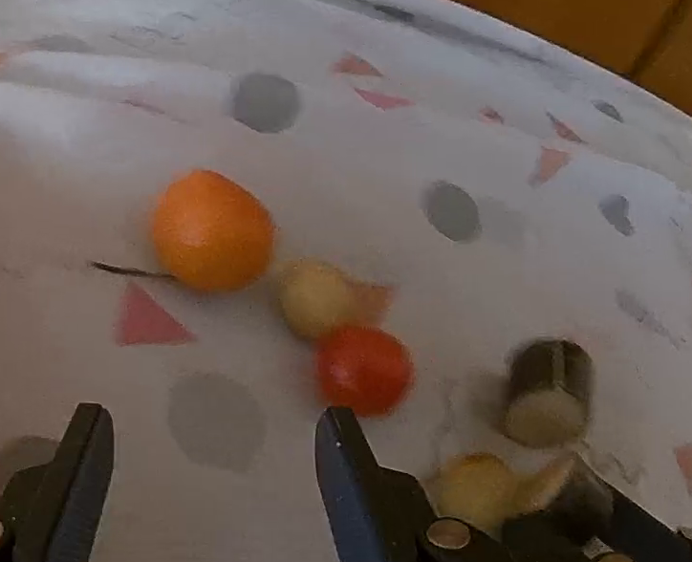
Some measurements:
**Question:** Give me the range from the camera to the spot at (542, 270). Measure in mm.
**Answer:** About 280 millimeters.

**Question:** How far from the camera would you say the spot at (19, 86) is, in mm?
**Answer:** About 186 millimeters.

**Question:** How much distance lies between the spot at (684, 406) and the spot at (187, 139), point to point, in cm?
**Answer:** About 28.3 centimeters.

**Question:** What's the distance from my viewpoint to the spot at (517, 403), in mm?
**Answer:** About 204 millimeters.

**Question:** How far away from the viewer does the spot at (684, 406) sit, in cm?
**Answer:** About 27.6 centimeters.

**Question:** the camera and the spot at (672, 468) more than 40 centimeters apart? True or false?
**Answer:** False.

